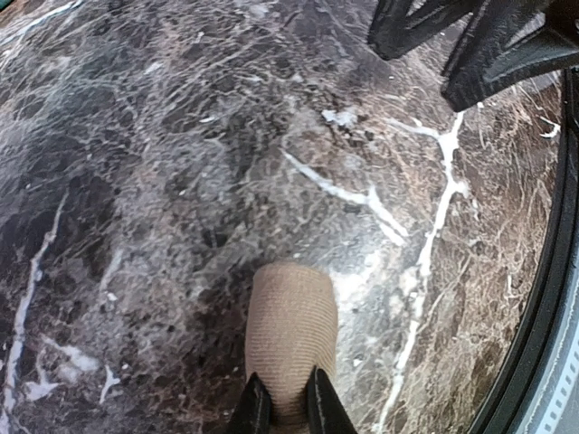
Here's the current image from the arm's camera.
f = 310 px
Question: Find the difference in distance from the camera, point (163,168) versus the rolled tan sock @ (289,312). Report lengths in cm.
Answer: 3.2cm.

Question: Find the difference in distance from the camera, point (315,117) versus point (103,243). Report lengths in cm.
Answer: 3.1cm.

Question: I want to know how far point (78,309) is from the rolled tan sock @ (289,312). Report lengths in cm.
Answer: 8.6cm.

